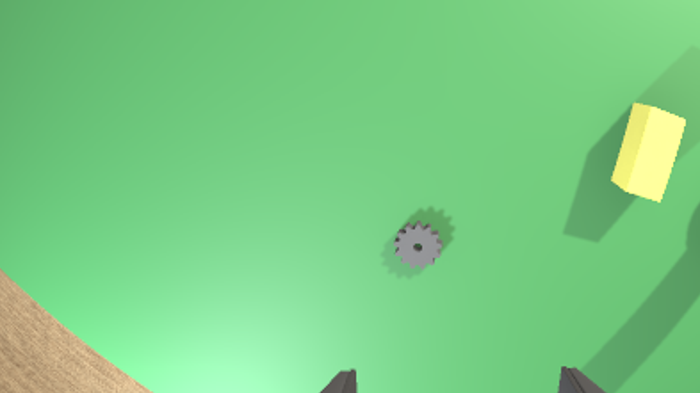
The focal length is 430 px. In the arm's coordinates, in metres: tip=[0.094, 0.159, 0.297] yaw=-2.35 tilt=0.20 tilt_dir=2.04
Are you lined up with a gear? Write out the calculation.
Gear: at (412, 249)
Where the gripper would land: (457, 184)
Gap right in the picture ≈ -0.038 m
Gap up in the picture ≈ -0.056 m
Picture right, in the arm's axes = (cos(yaw), sin(yaw)) = (cos(-2.35), sin(-2.35)) = (-0.703, -0.711)
Picture up, in the arm's axes = (-sin(yaw), cos(yaw)) = (0.711, -0.703)
Move = gap right × picture right + gap up × picture up = -0.038 × (-0.703, -0.711) + (-0.056) × (0.711, -0.703) = (-0.013, 0.066) m
Target = tip + move = (0.094, 0.159) + (-0.013, 0.066) = (0.081, 0.225) m
Distance to move = √((-0.013)² + 0.066²) = 0.067 m
Lined up (within 0.02 m)? 0.067 ≥ 0.02, so no
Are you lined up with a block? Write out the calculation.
Block: at (647, 152)
Where the gripper would land: (457, 184)
Gap right in the picture ≈ 0.147 m
Gap up in the picture ≈ 0.042 m
Picture right, in the arm's axes = (cos(yaw), sin(yaw)) = (cos(-2.35), sin(-2.35)) = (-0.703, -0.711)
Picture up, in the arm's axes = (-sin(yaw), cos(yaw)) = (0.711, -0.703)
Move = gap right × picture right + gap up × picture up = 0.147 × (-0.703, -0.711) + 0.042 × (0.711, -0.703) = (-0.073, -0.134) m
Target = tip + move = (0.094, 0.159) + (-0.073, -0.134) = (0.021, 0.025) m
Distance to move = √((-0.073)² + (-0.134)²) = 0.153 m
Lined up (within 0.02 m)? 0.153 ≥ 0.02, so no
